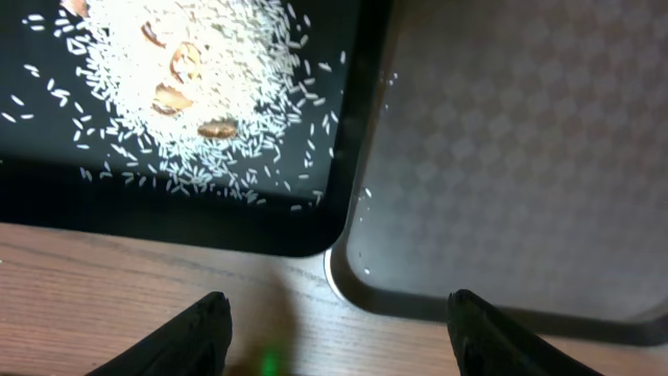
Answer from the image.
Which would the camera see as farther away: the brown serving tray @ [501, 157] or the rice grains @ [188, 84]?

brown serving tray

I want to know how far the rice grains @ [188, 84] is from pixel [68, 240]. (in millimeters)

138

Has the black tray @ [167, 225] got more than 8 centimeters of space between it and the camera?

Yep.

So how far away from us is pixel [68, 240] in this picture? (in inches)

8.7

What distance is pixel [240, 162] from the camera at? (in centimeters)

20.3

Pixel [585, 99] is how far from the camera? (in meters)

0.200

